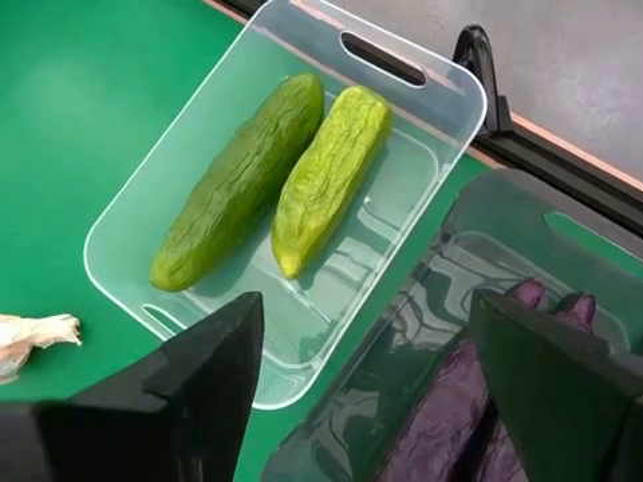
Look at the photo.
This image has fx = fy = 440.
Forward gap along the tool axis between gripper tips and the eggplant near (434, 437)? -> around 7.0 centimeters
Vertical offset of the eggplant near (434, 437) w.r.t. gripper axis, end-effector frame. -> down: 11.1 centimeters
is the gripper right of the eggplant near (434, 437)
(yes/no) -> no
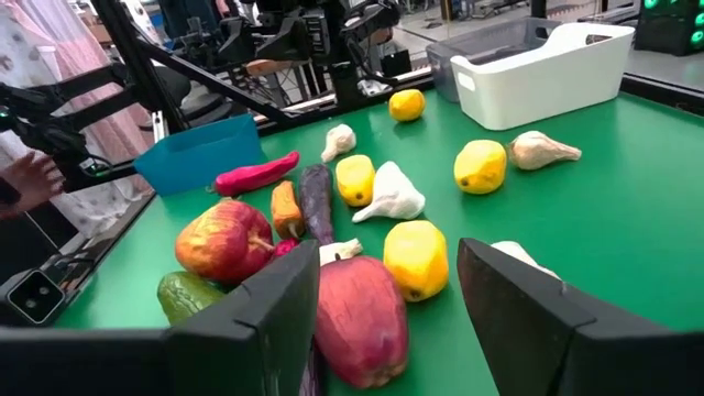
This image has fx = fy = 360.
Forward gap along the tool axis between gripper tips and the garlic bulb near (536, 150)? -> around 26.2 centimeters
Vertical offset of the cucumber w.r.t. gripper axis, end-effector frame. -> down: 11.9 centimeters
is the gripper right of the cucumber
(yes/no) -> yes
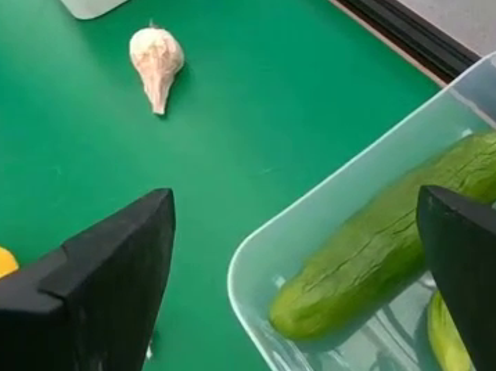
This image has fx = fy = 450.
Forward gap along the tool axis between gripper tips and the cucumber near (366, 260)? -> around 8.9 centimeters
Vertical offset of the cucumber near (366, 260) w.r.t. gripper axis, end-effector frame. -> down: 8.1 centimeters
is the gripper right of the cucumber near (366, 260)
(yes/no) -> no
